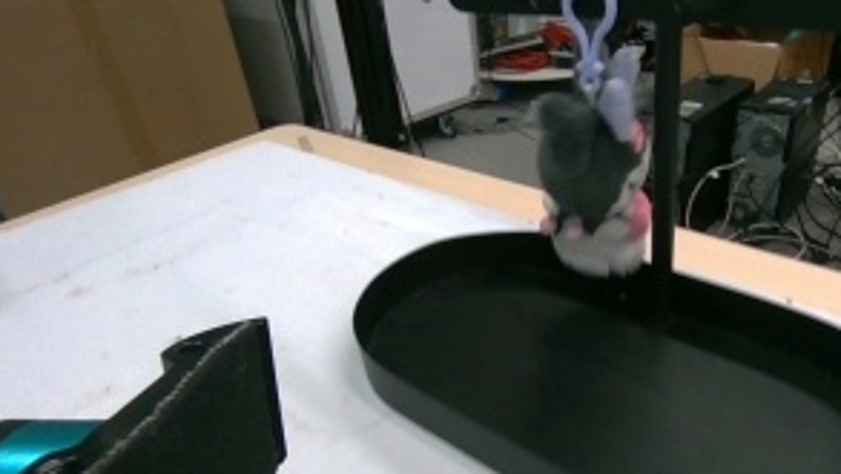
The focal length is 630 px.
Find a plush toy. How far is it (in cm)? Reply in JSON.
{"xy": [595, 150], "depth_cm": 30.0}
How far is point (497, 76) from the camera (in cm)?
290.5
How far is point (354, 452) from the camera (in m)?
0.306
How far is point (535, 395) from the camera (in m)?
0.328
